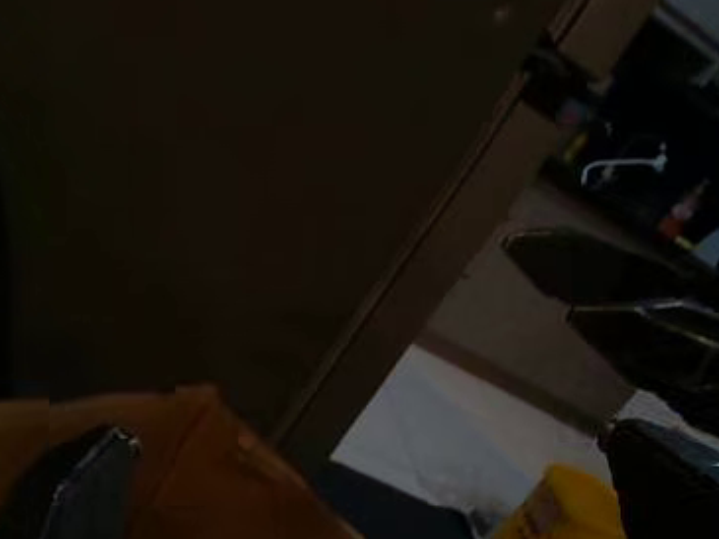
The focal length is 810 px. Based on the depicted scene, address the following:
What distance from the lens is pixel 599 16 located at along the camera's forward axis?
0.691 metres

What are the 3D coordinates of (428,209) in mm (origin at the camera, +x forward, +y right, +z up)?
(708, 59, 51)

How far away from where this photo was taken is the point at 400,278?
71.8 centimetres

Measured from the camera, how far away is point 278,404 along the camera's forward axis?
75.1 cm

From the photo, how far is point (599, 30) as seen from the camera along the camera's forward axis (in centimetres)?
69.5

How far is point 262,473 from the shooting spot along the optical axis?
19.58 inches

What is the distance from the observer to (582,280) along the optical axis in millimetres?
283

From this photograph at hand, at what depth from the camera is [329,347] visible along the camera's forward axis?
743mm

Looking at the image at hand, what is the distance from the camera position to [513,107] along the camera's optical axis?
701 millimetres

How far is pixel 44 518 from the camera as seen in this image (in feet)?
0.253
